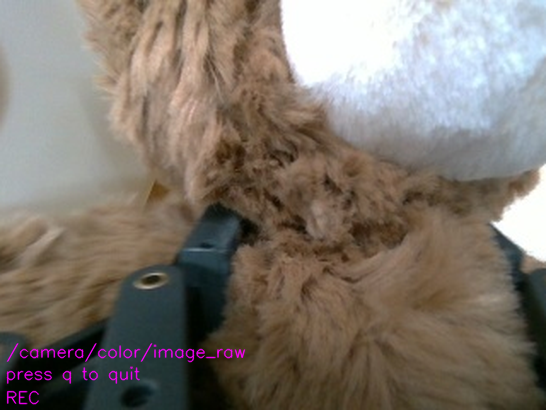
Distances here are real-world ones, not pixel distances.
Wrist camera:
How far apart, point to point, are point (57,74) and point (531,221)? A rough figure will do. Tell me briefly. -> The distance of point (57,74) from point (531,221) is about 16 centimetres.
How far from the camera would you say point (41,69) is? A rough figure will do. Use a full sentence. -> From the viewpoint of this photo, point (41,69) is 10 centimetres away.
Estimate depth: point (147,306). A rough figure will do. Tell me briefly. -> The depth of point (147,306) is 7 centimetres.
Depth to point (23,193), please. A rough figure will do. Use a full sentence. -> From the viewpoint of this photo, point (23,193) is 9 centimetres away.
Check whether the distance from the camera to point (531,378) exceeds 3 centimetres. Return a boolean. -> true
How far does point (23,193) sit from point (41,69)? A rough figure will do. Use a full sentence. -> A string stretched from point (41,69) to point (23,193) would measure 3 centimetres.
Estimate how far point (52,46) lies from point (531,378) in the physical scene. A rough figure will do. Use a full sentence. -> The segment joining point (531,378) and point (52,46) has a length of 13 centimetres.
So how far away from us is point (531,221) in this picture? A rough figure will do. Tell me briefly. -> Point (531,221) appears at a camera distance of 13 centimetres.
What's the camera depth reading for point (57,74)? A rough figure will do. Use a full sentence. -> In this image, the depth of point (57,74) is roughly 10 centimetres.
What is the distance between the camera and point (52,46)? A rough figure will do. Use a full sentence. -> The distance from the camera to point (52,46) comes out to 10 centimetres.
